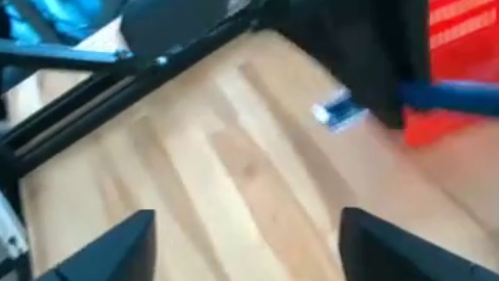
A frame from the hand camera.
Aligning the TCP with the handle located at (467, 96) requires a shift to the right.
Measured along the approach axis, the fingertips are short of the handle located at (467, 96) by 9 cm.
